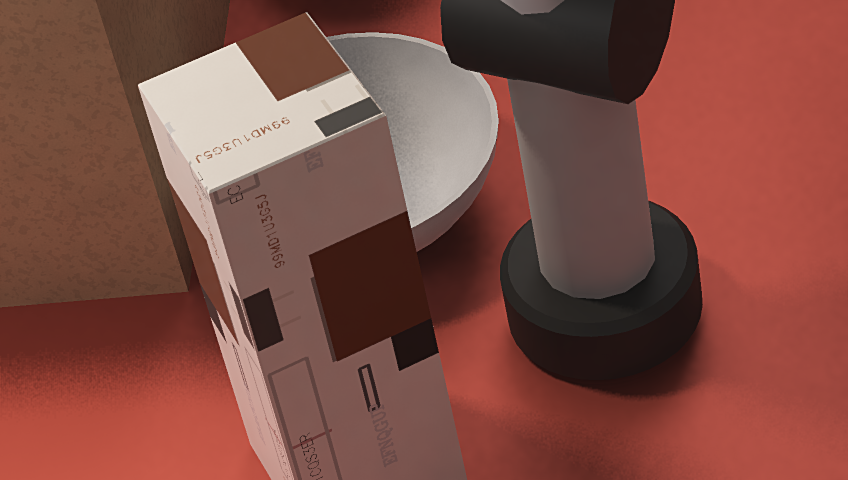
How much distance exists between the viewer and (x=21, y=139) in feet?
3.46

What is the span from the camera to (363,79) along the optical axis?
116.5cm

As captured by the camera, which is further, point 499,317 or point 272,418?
point 499,317

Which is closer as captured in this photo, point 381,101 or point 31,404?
point 31,404

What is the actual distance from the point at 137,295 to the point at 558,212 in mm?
226

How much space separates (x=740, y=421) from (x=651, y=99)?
8.09 inches

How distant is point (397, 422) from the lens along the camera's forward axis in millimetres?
971

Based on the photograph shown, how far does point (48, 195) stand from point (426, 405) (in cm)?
21.4

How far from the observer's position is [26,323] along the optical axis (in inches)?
44.11

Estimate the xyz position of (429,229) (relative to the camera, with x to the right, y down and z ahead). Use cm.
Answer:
(0.2, -0.5, 106.8)

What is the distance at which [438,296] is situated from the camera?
1.09 meters

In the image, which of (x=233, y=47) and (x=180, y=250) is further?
(x=180, y=250)

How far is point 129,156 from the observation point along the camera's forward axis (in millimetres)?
1060

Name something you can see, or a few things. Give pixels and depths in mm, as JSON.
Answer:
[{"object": "box", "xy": [306, 258], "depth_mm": 896}]

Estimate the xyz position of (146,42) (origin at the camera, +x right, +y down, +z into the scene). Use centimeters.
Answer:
(-12.1, -8.6, 108.0)

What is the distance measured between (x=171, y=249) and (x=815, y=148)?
0.29 m

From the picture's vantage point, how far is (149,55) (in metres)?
1.08

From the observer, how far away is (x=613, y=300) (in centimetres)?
102.5
